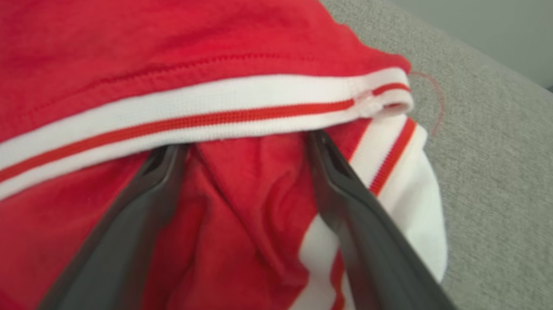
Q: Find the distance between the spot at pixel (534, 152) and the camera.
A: Roughly 156mm.
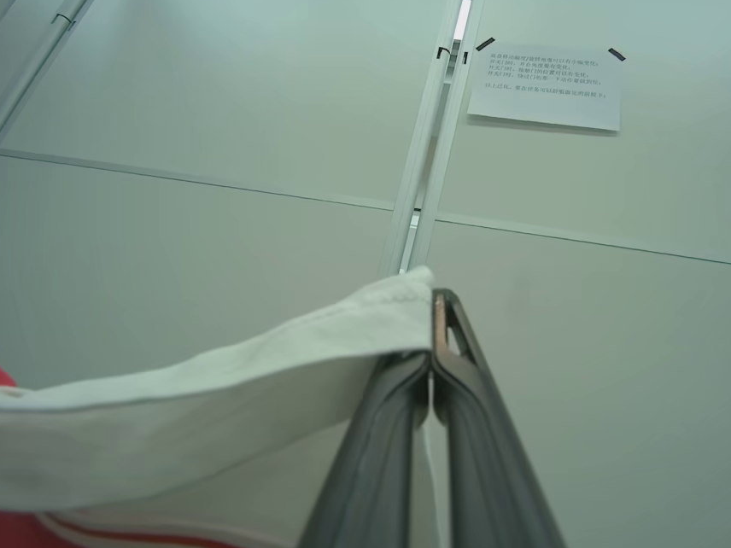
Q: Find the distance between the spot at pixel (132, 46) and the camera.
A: Roughly 1030mm.
